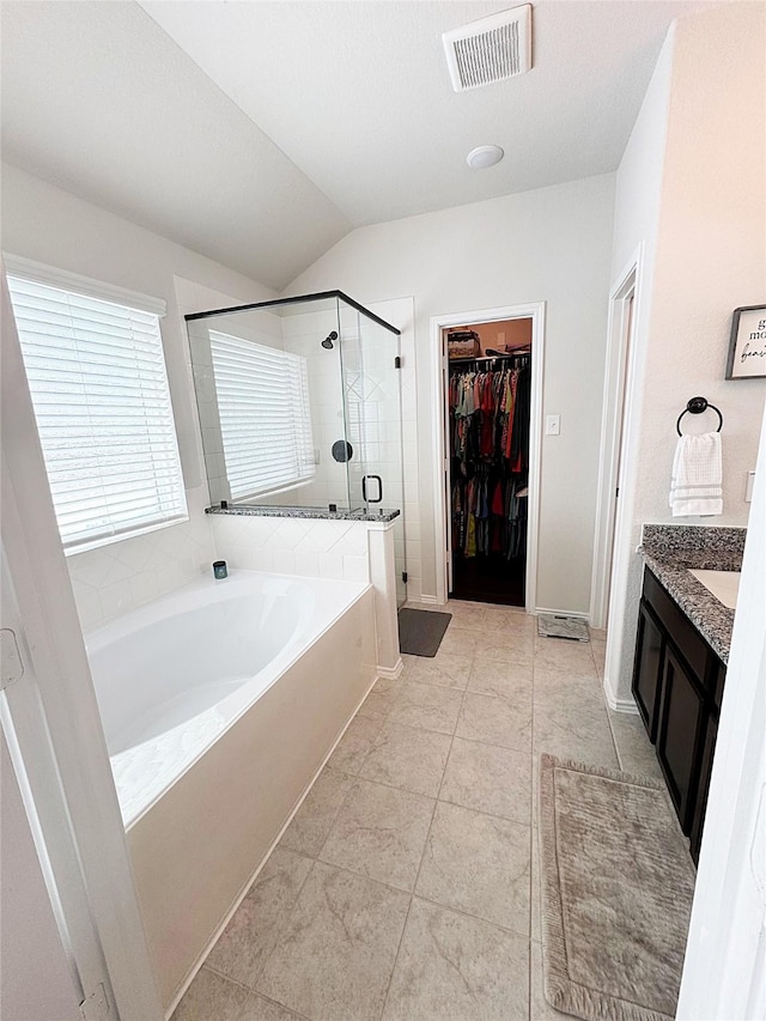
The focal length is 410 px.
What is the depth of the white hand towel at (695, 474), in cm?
158.6
